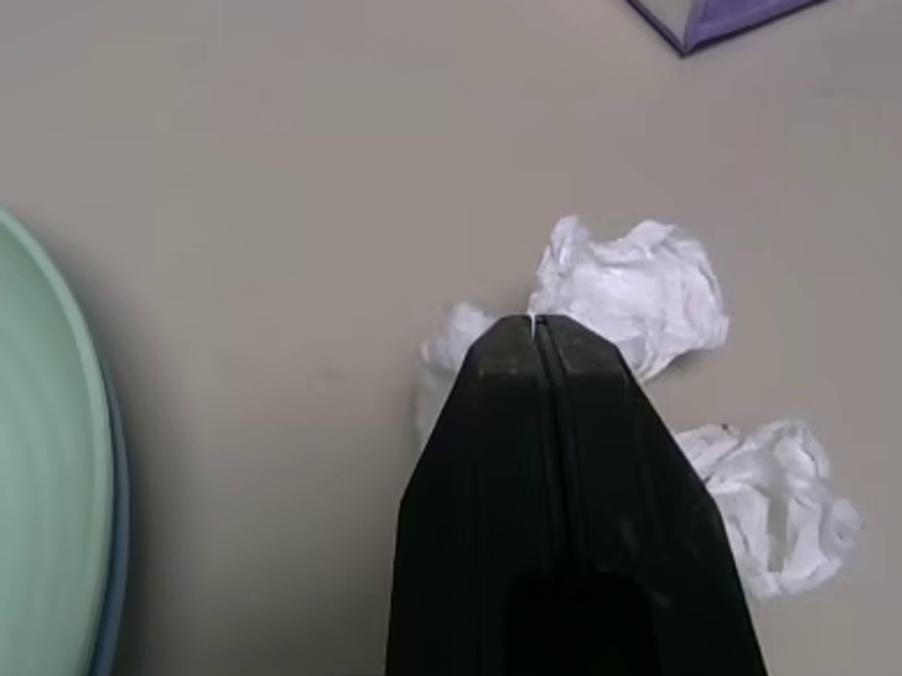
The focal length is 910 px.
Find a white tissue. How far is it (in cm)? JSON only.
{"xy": [794, 533], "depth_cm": 11.5}
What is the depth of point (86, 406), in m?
0.156
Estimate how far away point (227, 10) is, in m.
0.260
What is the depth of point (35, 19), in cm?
26.3
